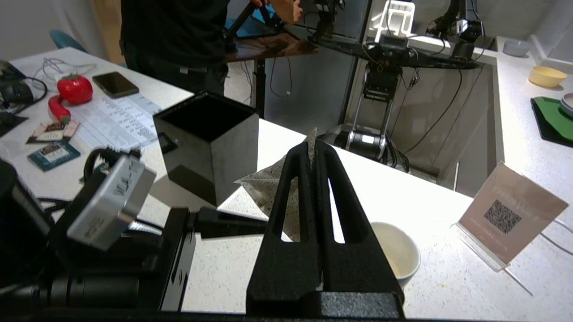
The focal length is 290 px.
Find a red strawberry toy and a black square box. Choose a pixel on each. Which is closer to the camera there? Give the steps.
Red strawberry toy: at (74, 88), depth ≈ 75.4 cm
Black square box: at (207, 142), depth ≈ 44.6 cm
Compare the depths: 44.6 < 75.4
Answer: black square box
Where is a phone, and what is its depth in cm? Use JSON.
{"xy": [116, 84], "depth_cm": 86.6}
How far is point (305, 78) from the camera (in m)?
1.571
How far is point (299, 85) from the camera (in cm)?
161.5
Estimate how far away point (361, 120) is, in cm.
143.4
